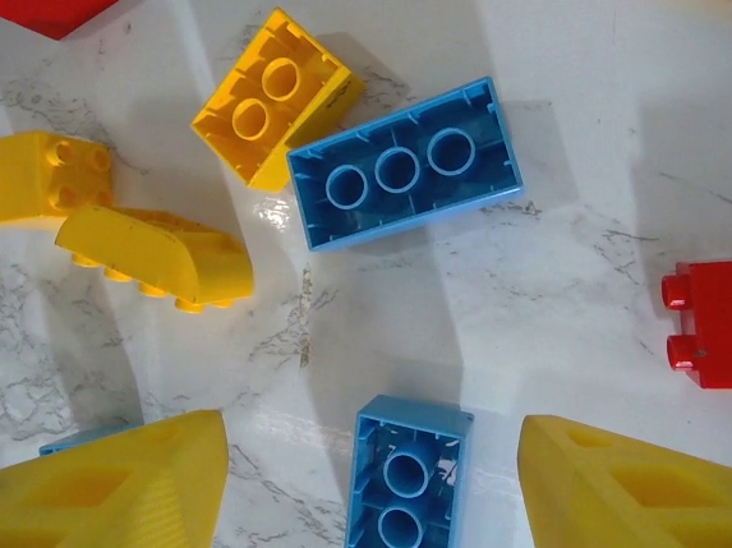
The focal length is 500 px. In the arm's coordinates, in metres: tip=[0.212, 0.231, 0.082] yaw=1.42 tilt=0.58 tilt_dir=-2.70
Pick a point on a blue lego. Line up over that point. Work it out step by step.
Blue lego: at (437, 159)
Going straight down, the gripper lands at: (451, 368)
Offset right in the image: about -0.001 m
Offset up in the image: about 0.064 m
Image right, in the arm's axes = (cos(yaw), sin(yaw)) = (cos(1.42), sin(1.42)) = (0.150, 0.989)
Image up, in the arm's axes = (-sin(yaw), cos(yaw)) = (-0.989, 0.150)
Move = offset right * image right + offset up * image up = -0.001 * (0.150, 0.989) + 0.064 * (-0.989, 0.150) = (-0.063, 0.009) m
Goal = tip + move = (0.212, 0.231) + (-0.063, 0.009) = (0.149, 0.240) m
Distance to move = sqrt((-0.063)^2 + 0.009^2) = 0.064 m
Already lined up (within 0.02 m)? 0.064 >= 0.02, so no
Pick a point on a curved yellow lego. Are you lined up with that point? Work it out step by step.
Curved yellow lego: at (184, 259)
Going straight down, the gripper lands at: (451, 368)
Offset right in the image: about -0.076 m
Offset up in the image: about 0.034 m
Image right, in the arm's axes = (cos(yaw), sin(yaw)) = (cos(1.42), sin(1.42)) = (0.150, 0.989)
Image up, in the arm's axes = (-sin(yaw), cos(yaw)) = (-0.989, 0.150)
Move = offset right * image right + offset up * image up = -0.076 * (0.150, 0.989) + 0.034 * (-0.989, 0.150) = (-0.045, -0.070) m
Goal = tip + move = (0.212, 0.231) + (-0.045, -0.070) = (0.167, 0.161) m
Distance to move = sqrt((-0.045)^2 + (-0.070)^2) = 0.083 m
Lined up (within 0.02 m)? 0.083 >= 0.02, so no
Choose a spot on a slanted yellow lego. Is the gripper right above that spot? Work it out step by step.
Slanted yellow lego: at (286, 93)
Going straight down, the gripper lands at: (451, 368)
Offset right in the image: about -0.049 m
Offset up in the image: about 0.087 m
Image right, in the arm's axes = (cos(yaw), sin(yaw)) = (cos(1.42), sin(1.42)) = (0.150, 0.989)
Image up, in the arm's axes = (-sin(yaw), cos(yaw)) = (-0.989, 0.150)
Move = offset right * image right + offset up * image up = -0.049 * (0.150, 0.989) + 0.087 * (-0.989, 0.150) = (-0.093, -0.035) m
Goal = tip + move = (0.212, 0.231) + (-0.093, -0.035) = (0.119, 0.196) m
Distance to move = sqrt((-0.093)^2 + (-0.035)^2) = 0.099 m
Lined up (within 0.02 m)? 0.099 >= 0.02, so no
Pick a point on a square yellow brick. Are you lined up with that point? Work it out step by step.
Square yellow brick: at (28, 178)
Going straight down, the gripper lands at: (451, 368)
Offset right in the image: about -0.145 m
Offset up in the image: about 0.064 m
Image right, in the arm's axes = (cos(yaw), sin(yaw)) = (cos(1.42), sin(1.42)) = (0.150, 0.989)
Image up, in the arm's axes = (-sin(yaw), cos(yaw)) = (-0.989, 0.150)
Move = offset right * image right + offset up * image up = -0.145 * (0.150, 0.989) + 0.064 * (-0.989, 0.150) = (-0.085, -0.134) m
Goal = tip + move = (0.212, 0.231) + (-0.085, -0.134) = (0.127, 0.097) m
Distance to move = sqrt((-0.085)^2 + (-0.134)^2) = 0.159 m
Lined up (within 0.02 m)? 0.159 >= 0.02, so no
